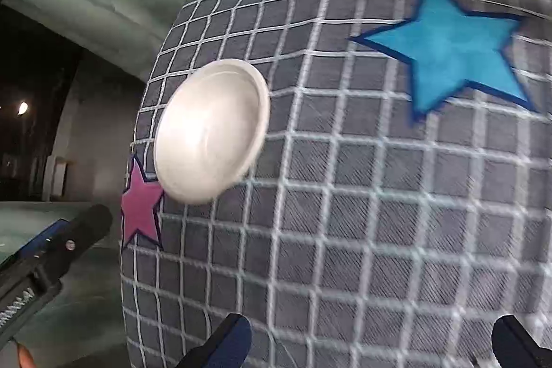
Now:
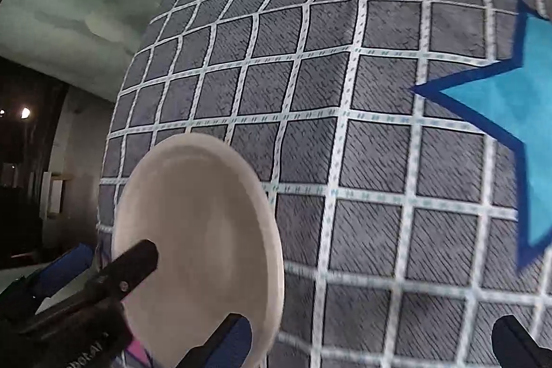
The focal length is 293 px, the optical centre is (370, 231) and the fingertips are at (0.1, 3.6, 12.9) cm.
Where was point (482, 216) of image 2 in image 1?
[384, 97]
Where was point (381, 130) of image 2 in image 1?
[330, 60]
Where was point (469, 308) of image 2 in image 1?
[378, 151]
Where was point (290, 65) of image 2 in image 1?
[281, 31]
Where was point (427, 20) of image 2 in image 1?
[363, 1]
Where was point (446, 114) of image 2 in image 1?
[367, 49]
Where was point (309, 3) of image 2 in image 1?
out of view
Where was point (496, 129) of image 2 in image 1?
[397, 54]
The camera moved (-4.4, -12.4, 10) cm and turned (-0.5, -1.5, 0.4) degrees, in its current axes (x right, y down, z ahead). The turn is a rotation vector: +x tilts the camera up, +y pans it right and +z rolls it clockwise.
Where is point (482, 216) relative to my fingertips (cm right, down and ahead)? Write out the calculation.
In image 1: (384, 97)
Lens distortion: too large to triangulate
Depth by eye ≈ 16.2 cm
Right of the camera ≈ 6.5 cm
Down from the camera ≈ -0.9 cm
Offset = (right, down, depth) - fingertips = (6.5, -0.9, 16.2) - (0.1, 3.6, 12.9) = (6.4, -4.5, 3.3) cm
Is that point where the fingertips would close? no
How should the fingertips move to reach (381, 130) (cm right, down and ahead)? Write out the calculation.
In image 1: (330, 60)
Lens distortion: too large to triangulate
Depth by eye ≈ 16.9 cm
Right of the camera ≈ 0.7 cm
Down from the camera ≈ -6.1 cm
Offset = (right, down, depth) - fingertips = (0.7, -6.1, 16.9) - (0.1, 3.6, 12.9) = (0.6, -9.7, 4.0) cm
Is that point where the fingertips would close? no
